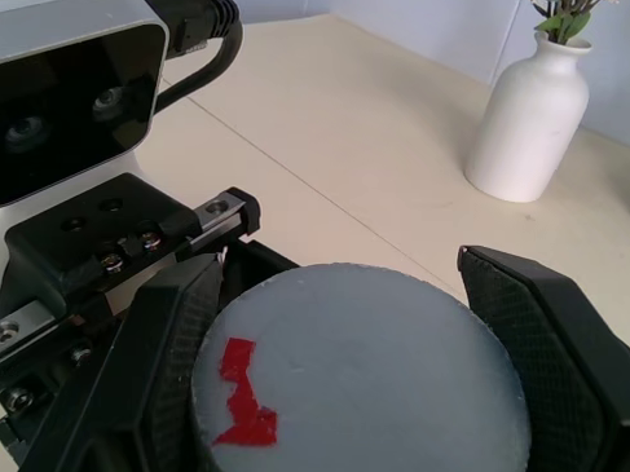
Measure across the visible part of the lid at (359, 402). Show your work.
True span ≈ 4.6 cm
Edge pixels: (190, 402), (524, 402)
Span in pixels = 524 - 190 = 334 px
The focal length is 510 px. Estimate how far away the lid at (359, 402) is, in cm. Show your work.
Distance = focal length × true span / span in pixels = 510 × 4.6 / 334 = 7.0 cm
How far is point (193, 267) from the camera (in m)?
0.097
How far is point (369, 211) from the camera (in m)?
0.414
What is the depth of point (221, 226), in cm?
13.7
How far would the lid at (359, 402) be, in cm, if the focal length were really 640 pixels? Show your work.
Distance = focal length × true span / span in pixels = 640 × 4.6 / 334 = 8.8 cm
